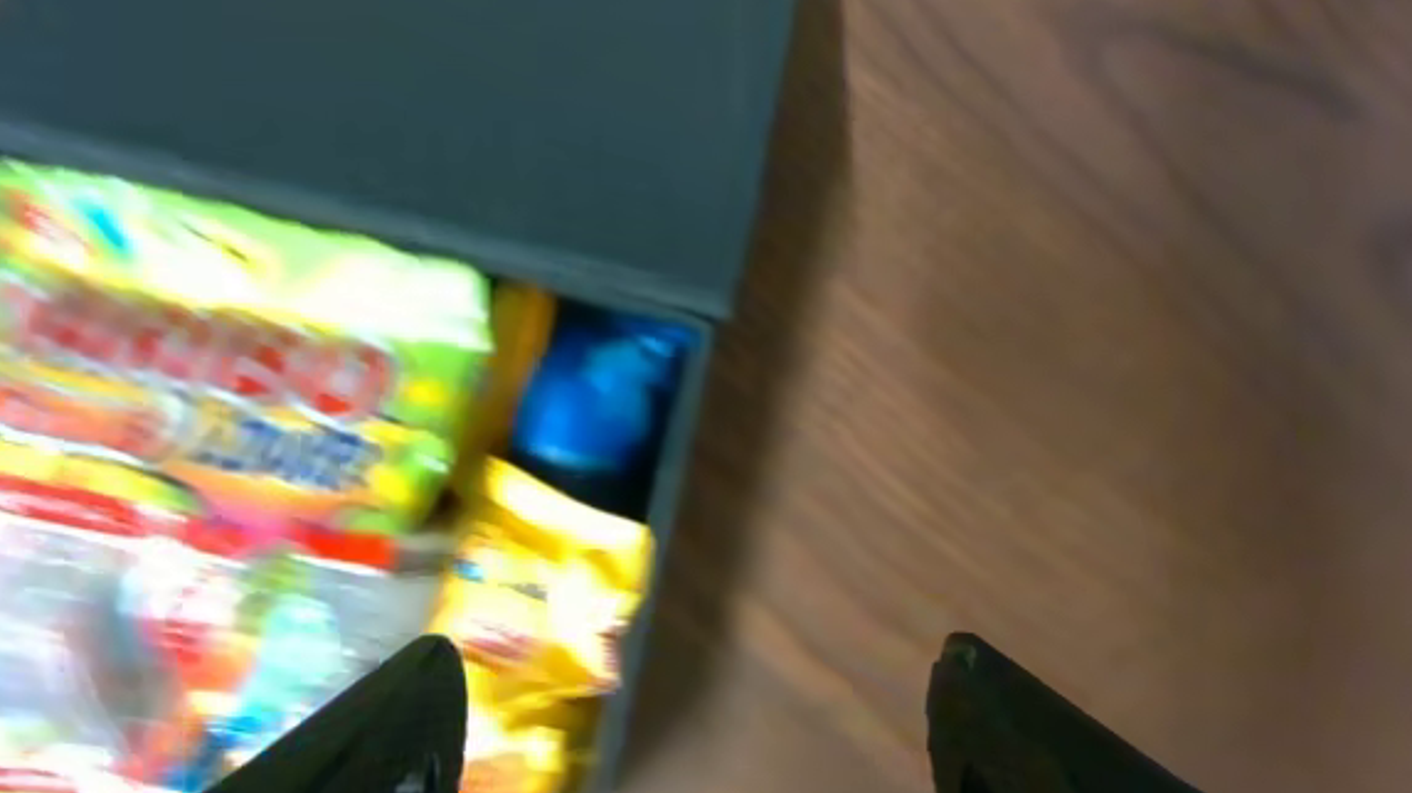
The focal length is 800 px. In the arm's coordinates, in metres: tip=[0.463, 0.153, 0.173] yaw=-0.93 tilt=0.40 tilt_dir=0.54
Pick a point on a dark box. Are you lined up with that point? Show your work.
Dark box: pixel (604, 60)
Spot straight below the gripper: (667, 488)
Gap right in the picture ~ -0.019 m
Gap up in the picture ~ 0.129 m
Picture right, in the arm's axes = (cos(yaw), sin(yaw)) = (cos(-0.93), sin(-0.93)) = (0.598, -0.802)
Picture up, in the arm's axes = (-sin(yaw), cos(yaw)) = (0.802, 0.598)
Move = gap right * picture right + gap up * picture up = -0.019 * (0.598, -0.802) + 0.129 * (0.802, 0.598) = (0.092, 0.092) m
New position = tip + move = (0.463, 0.153) + (0.092, 0.092) = (0.555, 0.245) m
Distance to move = sqrt(0.092**2 + 0.092**2) = 0.130 m
Lined up (within 0.02 m)? 0.130 >= 0.02, so no
